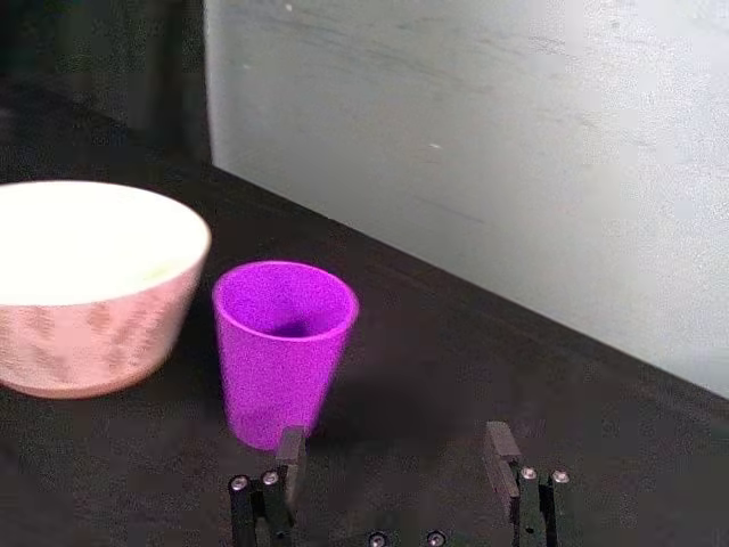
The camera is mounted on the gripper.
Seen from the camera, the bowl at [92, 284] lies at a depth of 29 centimeters.
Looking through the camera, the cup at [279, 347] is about 18 centimeters away.
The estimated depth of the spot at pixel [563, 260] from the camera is 68 centimeters.
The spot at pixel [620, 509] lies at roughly 26 centimeters from the camera.
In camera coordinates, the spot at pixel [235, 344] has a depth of 19 centimeters.
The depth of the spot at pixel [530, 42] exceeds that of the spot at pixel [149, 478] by 38 centimeters.
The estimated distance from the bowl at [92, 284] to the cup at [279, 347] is 18 centimeters.
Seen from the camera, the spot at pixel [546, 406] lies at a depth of 31 centimeters.
